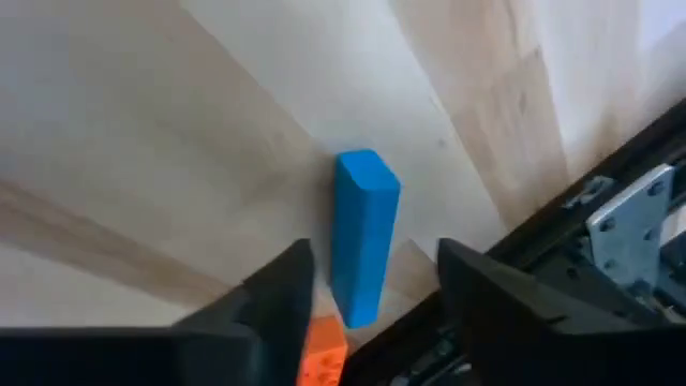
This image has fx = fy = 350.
<question>Please give the horizontal and the vertical move that line up the jaws with the long blue block near 364,236. (Unit: m)</question>
<answer>To aim the arm at the long blue block near 364,236, jog it 0.005 meters to the left and 0.002 meters up.</answer>
<question>Please estimate the fingertips' distance from the orange block near 321,359. (Unit: m)</question>
<answer>Straight-line range from the fingertips to the orange block near 321,359: 0.089 meters.</answer>
<question>gap between jaw tips and the black frame rail near 560,219 (m)?</question>
<answer>Straight-line range from the fingertips to the black frame rail near 560,219: 0.136 meters.</answer>
<question>How far does the arm still need to advance before the fingertips are even with the long blue block near 364,236 (m)?</question>
<answer>The remaining forward travel before the fingers are even with the long blue block near 364,236 is 0.008 meters.</answer>
